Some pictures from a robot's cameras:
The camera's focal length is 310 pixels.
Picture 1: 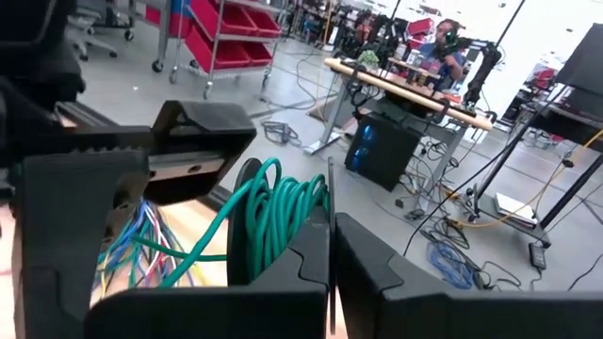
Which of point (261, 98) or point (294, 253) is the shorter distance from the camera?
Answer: point (294, 253)
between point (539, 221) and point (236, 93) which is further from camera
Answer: point (236, 93)
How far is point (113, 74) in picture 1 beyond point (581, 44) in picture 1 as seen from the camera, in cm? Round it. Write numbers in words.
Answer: ninety-four centimetres
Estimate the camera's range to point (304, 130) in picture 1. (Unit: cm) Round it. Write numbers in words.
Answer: three hundred two centimetres
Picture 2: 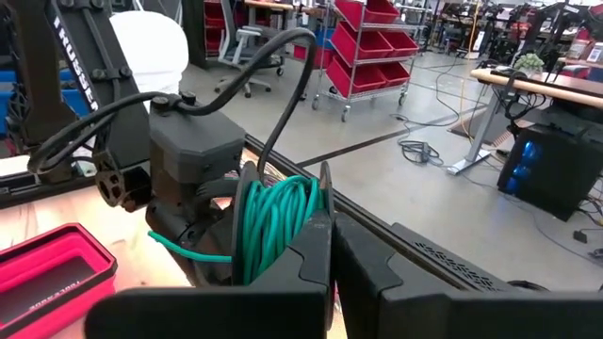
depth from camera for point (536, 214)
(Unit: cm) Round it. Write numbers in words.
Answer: one hundred ninety-nine centimetres
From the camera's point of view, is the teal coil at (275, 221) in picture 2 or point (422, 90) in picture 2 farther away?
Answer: point (422, 90) in picture 2
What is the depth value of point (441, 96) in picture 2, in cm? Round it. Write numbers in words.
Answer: four hundred thirteen centimetres
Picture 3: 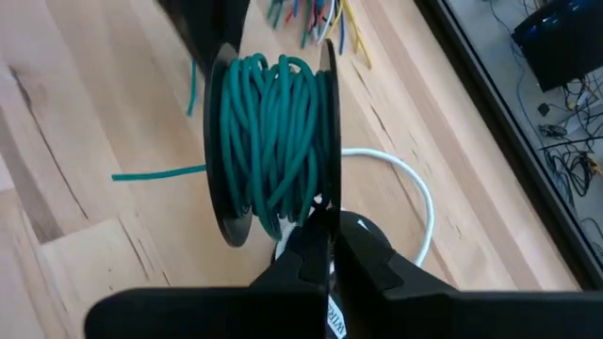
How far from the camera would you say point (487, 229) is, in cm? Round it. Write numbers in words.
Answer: twenty-seven centimetres
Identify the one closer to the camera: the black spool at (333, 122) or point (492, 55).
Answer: the black spool at (333, 122)
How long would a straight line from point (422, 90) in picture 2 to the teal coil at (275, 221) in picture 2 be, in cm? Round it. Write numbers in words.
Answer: four hundred seventy-four centimetres
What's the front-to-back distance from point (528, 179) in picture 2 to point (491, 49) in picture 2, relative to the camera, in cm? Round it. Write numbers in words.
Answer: two hundred seventy-four centimetres
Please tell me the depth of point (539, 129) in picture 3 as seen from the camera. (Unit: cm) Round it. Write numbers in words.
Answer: one hundred seventy-six centimetres
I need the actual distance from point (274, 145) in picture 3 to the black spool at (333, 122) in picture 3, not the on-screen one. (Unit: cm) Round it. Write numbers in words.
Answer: two centimetres
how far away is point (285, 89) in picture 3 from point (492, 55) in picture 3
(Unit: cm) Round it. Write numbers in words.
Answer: two hundred sixteen centimetres
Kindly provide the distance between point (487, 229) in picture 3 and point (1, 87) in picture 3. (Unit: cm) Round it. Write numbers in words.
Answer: thirty-five centimetres
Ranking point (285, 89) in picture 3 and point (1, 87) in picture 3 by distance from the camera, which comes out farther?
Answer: point (1, 87) in picture 3
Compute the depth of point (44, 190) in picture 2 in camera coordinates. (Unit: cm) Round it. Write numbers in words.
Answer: fifty-one centimetres
